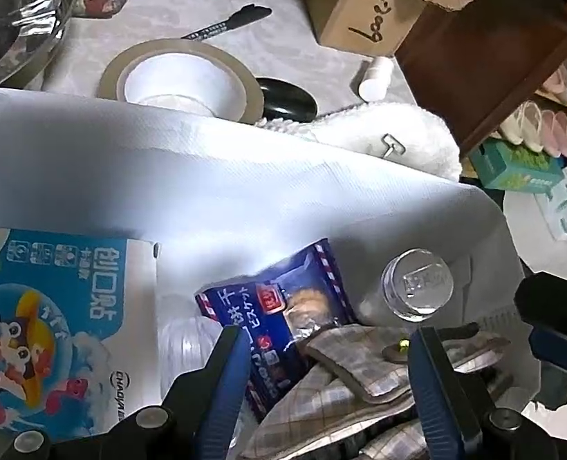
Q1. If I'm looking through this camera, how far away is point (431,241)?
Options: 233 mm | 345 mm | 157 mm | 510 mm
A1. 233 mm

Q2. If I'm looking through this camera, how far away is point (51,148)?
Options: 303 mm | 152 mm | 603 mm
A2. 152 mm

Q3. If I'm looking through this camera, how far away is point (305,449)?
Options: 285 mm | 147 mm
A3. 147 mm

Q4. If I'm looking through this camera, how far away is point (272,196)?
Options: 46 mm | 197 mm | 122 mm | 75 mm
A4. 197 mm

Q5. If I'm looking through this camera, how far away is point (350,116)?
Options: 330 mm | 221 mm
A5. 330 mm

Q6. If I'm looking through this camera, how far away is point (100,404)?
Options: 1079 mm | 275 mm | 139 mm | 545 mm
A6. 139 mm

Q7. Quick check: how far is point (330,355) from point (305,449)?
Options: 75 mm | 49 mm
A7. 49 mm

